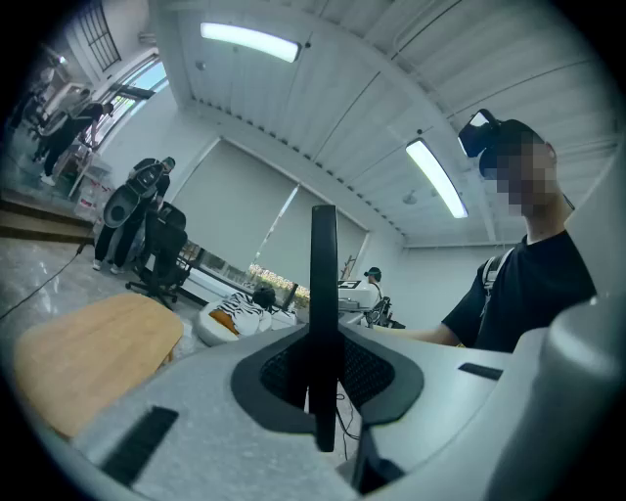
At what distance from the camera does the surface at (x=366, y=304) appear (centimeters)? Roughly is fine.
23
